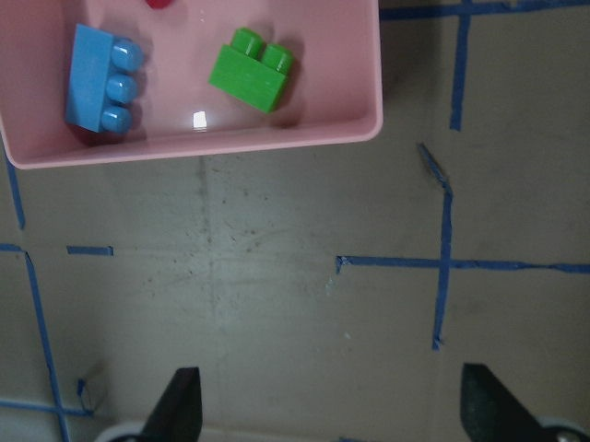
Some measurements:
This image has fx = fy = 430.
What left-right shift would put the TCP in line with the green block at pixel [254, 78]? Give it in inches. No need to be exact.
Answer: 2 inches to the left
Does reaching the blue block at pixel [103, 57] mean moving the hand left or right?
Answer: Left
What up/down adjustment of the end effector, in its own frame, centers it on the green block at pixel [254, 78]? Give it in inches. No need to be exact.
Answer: 6 inches up
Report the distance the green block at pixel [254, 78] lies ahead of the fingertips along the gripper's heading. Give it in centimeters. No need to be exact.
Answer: About 24 centimeters
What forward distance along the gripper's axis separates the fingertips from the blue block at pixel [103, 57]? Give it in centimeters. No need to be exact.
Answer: About 27 centimeters
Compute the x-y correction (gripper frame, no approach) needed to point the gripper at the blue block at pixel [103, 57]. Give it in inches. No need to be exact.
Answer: 8 inches to the left, 7 inches up
